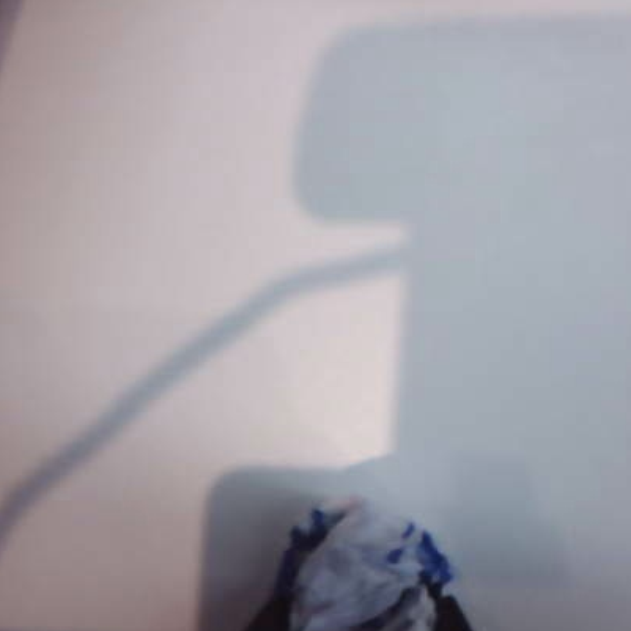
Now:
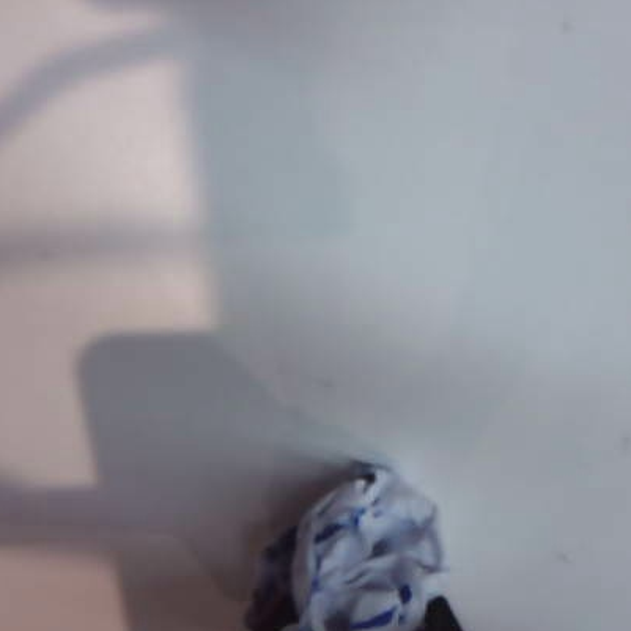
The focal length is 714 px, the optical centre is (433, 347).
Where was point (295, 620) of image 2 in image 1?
on the gripper
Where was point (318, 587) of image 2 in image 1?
moved
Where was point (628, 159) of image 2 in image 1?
out of view
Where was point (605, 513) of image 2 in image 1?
out of view
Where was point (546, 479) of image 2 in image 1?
out of view
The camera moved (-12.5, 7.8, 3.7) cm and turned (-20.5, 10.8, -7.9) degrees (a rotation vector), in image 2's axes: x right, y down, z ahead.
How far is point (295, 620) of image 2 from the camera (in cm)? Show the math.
In image 1: it moves with the camera, so can't triangulate
Depth ≈ 9.4 cm
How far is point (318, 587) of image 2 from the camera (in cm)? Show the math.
In image 1: it moved, so can't triangulate
Depth ≈ 9.7 cm
